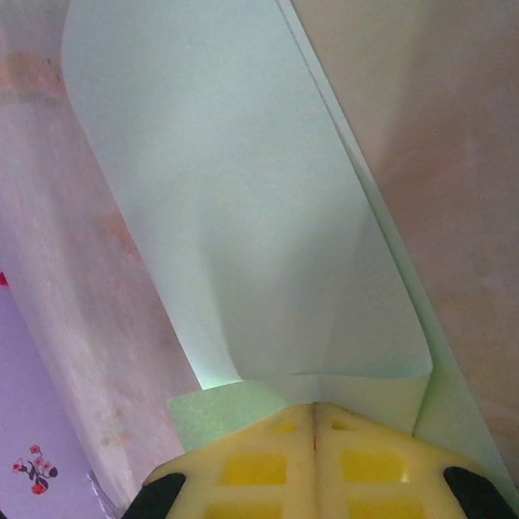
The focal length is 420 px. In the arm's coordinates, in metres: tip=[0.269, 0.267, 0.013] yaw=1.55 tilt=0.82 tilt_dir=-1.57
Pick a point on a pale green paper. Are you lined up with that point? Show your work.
Pale green paper: at (251, 216)
Spot straight below the gripper: (323, 418)
Error right in the picture ≈ -0.019 m
Error up in the picture ≈ 0.044 m
Picture right, in the arm's axes = (cos(yaw), sin(yaw)) = (cos(1.55), sin(1.55)) = (0.021, 1.000)
Picture up, in the arm's axes = (-sin(yaw), cos(yaw)) = (-1.000, 0.021)
Move = error right · picture right + error up · picture up = -0.019 · (0.021, 1.000) + 0.044 · (-1.000, 0.021) = (-0.044, -0.018) m
Target = tip + move = (0.269, 0.267) + (-0.044, -0.018) = (0.225, 0.249) m
Length of the move = √((-0.044)² + (-0.018)²) = 0.048 m
Lined up (within 0.02 m)? 0.048 ≥ 0.02, so no
